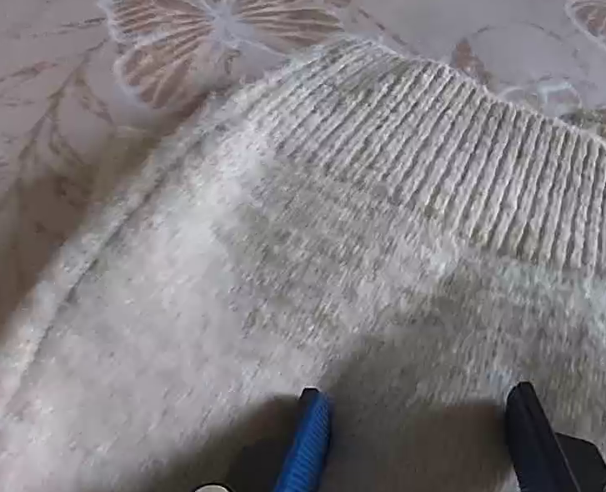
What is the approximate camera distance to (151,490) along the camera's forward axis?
0.354 ft

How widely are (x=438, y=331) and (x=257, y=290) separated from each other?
49 millimetres

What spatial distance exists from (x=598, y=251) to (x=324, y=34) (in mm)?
158

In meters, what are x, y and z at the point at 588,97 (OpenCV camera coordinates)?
(0.137, -0.077, 0.218)

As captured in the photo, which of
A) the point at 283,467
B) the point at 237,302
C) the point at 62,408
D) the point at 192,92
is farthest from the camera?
the point at 192,92

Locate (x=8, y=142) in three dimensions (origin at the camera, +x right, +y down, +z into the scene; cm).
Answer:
(-12.5, -4.3, 18.7)

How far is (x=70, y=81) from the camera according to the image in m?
0.21

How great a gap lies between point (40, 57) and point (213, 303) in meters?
0.17

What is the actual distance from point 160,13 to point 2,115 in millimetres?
92

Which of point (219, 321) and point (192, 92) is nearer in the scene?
point (219, 321)

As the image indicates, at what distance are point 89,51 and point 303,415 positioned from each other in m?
0.20

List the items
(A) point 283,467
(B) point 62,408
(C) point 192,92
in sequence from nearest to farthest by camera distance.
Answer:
1. (A) point 283,467
2. (B) point 62,408
3. (C) point 192,92

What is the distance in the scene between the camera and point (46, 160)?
0.18 meters

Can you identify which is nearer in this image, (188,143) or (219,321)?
(219,321)

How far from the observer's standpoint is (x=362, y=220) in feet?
0.49

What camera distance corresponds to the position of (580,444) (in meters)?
0.08

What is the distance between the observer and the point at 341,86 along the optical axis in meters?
0.18

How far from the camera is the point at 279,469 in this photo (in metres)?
0.09

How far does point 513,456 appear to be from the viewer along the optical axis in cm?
10.3

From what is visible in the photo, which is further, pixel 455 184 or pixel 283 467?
pixel 455 184

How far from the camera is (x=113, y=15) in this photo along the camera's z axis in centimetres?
23.3

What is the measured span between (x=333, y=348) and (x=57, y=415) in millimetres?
74

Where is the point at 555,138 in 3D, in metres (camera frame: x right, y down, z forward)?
(0.088, -0.040, 0.163)
